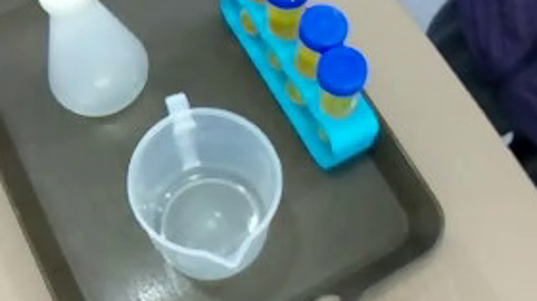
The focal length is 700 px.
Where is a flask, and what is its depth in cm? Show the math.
Position in the image: (87, 46)
Edge pixels: (48, 43), (130, 30)
Size in pixels = √((130 − 48)² + (43 − 30)²) = 83 px
True size ≈ 6.4 cm
Distance = focal length × true size ÷ size in pixels = 700 × 6.4 ÷ 83 = 54.0 cm
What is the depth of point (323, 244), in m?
0.525
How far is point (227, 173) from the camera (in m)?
0.519
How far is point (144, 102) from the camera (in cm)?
57.6
